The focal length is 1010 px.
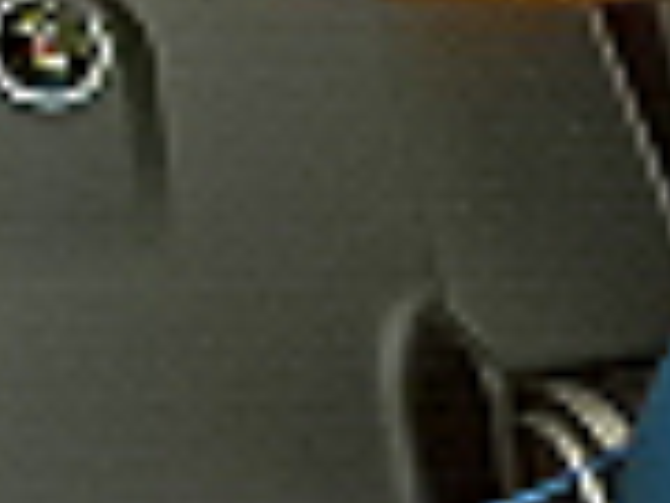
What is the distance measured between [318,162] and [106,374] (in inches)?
5.64

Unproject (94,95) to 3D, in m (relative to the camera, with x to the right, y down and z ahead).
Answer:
(-0.110, -0.074, 0.488)

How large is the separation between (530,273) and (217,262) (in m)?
0.182

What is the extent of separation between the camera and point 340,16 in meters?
0.538

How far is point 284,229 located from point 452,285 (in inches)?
4.09

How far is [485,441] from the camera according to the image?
1.444 feet

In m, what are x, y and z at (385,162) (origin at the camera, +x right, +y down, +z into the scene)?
(0.027, -0.046, 0.517)

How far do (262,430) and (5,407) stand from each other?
10.6 cm

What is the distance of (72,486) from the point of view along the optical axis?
436 mm

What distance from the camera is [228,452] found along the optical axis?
453 millimetres

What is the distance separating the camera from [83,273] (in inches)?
18.33

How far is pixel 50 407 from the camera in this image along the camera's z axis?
0.445 metres

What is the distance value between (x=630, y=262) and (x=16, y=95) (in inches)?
13.58

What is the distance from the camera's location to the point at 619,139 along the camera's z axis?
0.622m

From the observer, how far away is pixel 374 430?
46.9 cm

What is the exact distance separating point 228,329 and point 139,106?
0.116 metres

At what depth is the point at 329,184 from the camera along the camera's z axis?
1.659 feet

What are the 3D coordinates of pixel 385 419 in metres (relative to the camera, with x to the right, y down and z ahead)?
(0.024, 0.077, 0.472)
